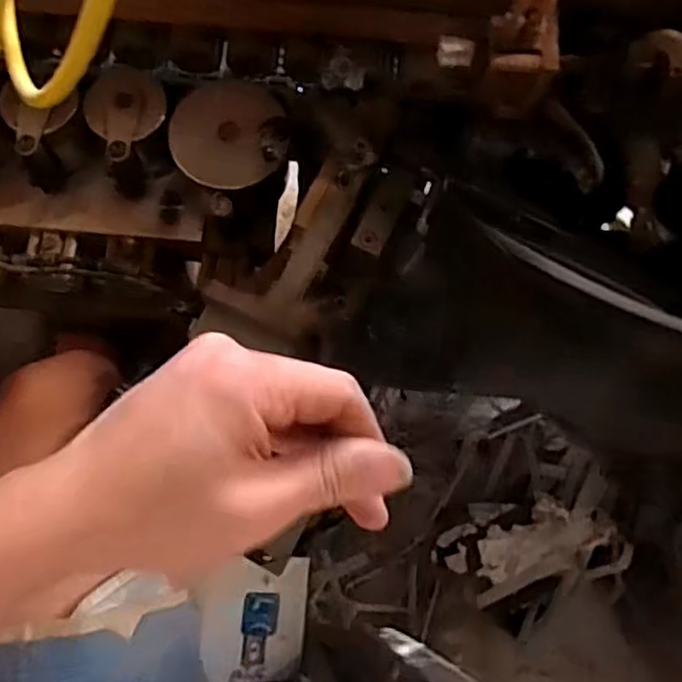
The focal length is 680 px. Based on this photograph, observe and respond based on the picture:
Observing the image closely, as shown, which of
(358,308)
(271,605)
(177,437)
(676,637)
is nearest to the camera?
(177,437)

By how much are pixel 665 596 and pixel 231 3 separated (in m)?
0.80

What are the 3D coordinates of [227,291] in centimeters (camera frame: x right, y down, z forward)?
(-8.1, -3.5, 47.5)

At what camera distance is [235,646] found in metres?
0.69

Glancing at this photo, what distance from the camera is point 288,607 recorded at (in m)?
0.74

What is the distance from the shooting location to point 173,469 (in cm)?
24.7

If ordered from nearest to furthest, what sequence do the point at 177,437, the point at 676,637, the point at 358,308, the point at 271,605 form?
1. the point at 177,437
2. the point at 358,308
3. the point at 271,605
4. the point at 676,637

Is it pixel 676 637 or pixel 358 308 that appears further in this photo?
pixel 676 637

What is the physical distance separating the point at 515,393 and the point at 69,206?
42.1cm

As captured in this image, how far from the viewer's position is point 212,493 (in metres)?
0.25

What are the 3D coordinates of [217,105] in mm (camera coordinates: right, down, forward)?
(-103, -196, 547)

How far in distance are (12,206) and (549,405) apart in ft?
1.60

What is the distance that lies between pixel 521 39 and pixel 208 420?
32.4cm

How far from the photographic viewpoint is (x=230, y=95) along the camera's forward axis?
55.2 cm

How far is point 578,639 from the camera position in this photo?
819 millimetres

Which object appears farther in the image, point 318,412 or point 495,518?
point 495,518

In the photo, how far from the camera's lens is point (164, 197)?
59.4 centimetres

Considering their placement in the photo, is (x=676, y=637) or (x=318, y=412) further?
(x=676, y=637)

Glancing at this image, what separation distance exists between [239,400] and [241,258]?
1.199 feet

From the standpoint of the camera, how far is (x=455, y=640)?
30.87 inches

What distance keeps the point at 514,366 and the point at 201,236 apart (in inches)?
11.43

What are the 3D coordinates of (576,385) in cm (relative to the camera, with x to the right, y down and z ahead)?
(19.0, 3.5, 57.4)

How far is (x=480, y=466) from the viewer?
0.86 meters
